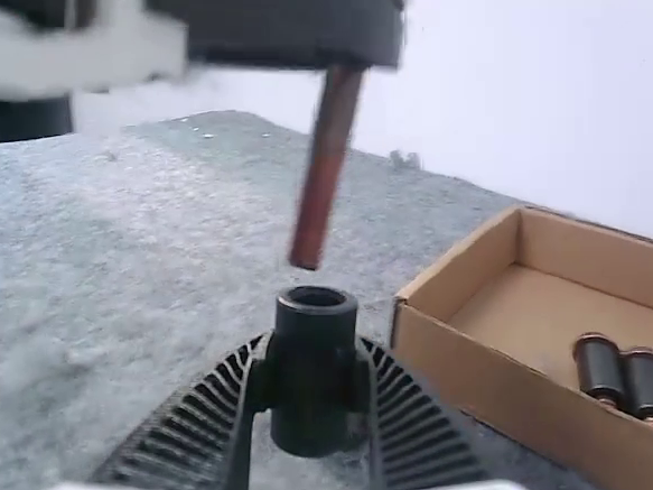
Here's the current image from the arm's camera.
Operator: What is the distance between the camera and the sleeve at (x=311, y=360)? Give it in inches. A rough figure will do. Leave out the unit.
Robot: 5
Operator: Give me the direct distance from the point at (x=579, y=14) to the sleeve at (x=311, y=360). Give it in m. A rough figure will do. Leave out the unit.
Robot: 0.41
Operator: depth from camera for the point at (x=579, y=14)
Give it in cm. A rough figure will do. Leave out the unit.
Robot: 40
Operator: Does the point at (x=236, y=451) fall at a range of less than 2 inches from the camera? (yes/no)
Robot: No.
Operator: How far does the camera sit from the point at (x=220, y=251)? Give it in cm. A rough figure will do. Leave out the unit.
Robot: 36
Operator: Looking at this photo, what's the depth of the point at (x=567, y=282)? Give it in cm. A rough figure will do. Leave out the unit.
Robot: 33
